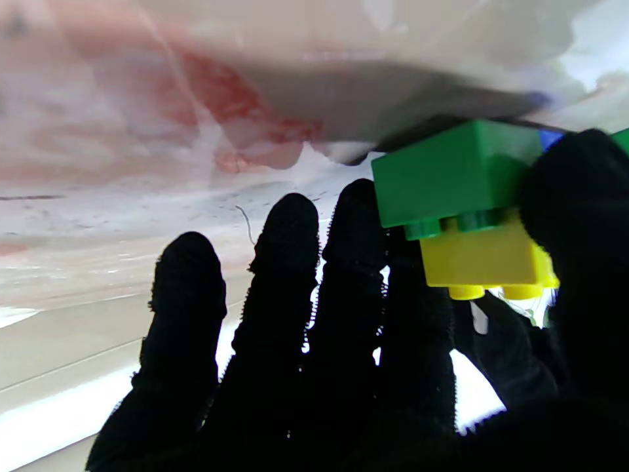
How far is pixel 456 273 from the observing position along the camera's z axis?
0.090 metres

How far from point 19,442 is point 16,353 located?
0.287ft

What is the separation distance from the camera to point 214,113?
62mm

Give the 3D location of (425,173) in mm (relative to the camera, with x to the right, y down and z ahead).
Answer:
(26, -15, 84)

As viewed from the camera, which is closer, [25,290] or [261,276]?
[261,276]

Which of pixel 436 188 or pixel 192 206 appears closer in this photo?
pixel 436 188

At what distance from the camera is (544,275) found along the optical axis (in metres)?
0.078

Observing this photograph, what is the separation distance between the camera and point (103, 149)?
0.068 metres

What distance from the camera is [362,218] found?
0.333ft

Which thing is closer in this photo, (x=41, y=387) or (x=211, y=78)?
(x=211, y=78)

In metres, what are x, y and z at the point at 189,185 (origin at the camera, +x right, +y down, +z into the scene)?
(-0.033, -0.013, 0.095)

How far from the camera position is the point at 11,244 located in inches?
4.59

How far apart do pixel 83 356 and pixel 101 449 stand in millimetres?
382

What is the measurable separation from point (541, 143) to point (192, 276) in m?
0.098

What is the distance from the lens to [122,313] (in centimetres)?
43.1

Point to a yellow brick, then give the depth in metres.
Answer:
(487, 258), 0.084 metres

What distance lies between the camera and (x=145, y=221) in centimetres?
12.0

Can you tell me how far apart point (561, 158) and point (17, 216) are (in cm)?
12.7
